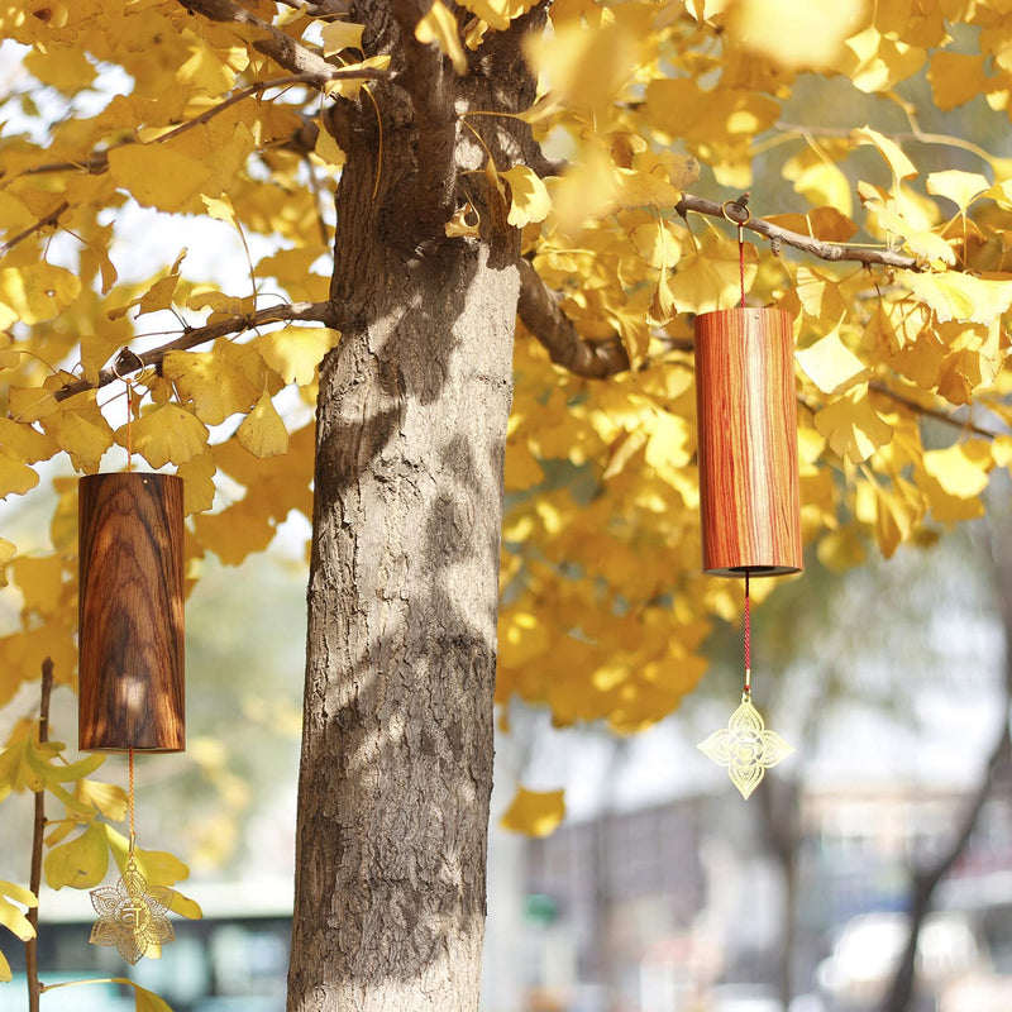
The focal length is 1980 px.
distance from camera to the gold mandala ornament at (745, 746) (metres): 1.23
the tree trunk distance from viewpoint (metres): 1.21
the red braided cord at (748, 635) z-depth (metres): 1.21
